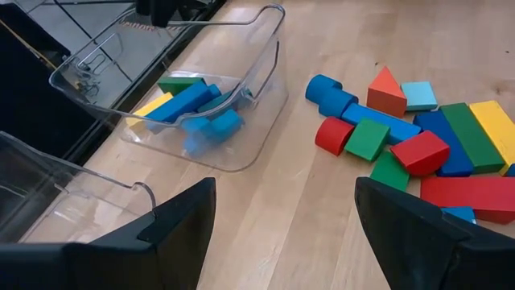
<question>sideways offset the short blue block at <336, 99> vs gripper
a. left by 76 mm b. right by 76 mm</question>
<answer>b</answer>
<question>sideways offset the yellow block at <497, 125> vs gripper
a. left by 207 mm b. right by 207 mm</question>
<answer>b</answer>
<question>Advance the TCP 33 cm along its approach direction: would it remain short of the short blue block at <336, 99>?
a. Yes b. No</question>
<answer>b</answer>
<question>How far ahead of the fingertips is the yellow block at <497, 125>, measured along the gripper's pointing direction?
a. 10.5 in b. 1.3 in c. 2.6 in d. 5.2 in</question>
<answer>d</answer>
